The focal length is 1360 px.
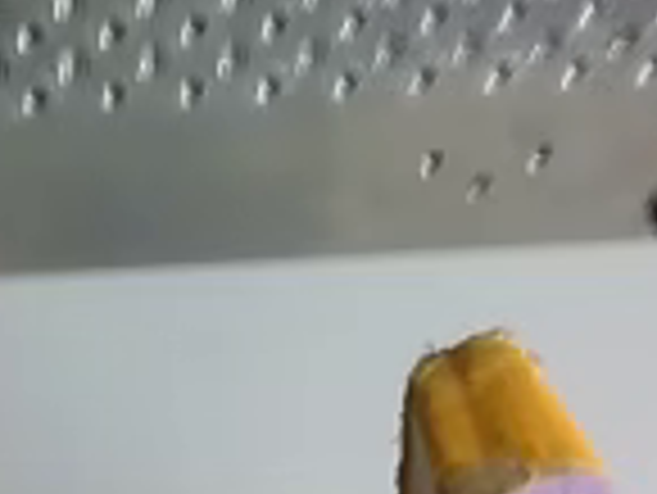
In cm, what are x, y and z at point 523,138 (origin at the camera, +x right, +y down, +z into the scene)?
(5.2, -2.9, 37.4)

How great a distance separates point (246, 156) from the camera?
1.188 feet

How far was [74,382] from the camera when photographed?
0.479 metres

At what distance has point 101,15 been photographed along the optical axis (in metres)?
0.319

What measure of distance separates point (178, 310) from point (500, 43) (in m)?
0.191

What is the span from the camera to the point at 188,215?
0.375m

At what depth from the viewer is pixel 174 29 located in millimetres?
326

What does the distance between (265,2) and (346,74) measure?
35 mm

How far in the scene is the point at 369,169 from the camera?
0.374m

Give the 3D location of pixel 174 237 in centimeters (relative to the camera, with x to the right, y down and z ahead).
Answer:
(-4.3, -0.2, 38.0)

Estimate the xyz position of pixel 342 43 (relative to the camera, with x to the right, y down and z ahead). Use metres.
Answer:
(0.003, -0.051, 0.338)

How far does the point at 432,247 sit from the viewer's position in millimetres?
401

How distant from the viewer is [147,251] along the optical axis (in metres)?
0.383

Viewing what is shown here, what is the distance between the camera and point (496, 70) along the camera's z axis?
0.360 meters

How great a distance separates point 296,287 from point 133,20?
20.0 centimetres
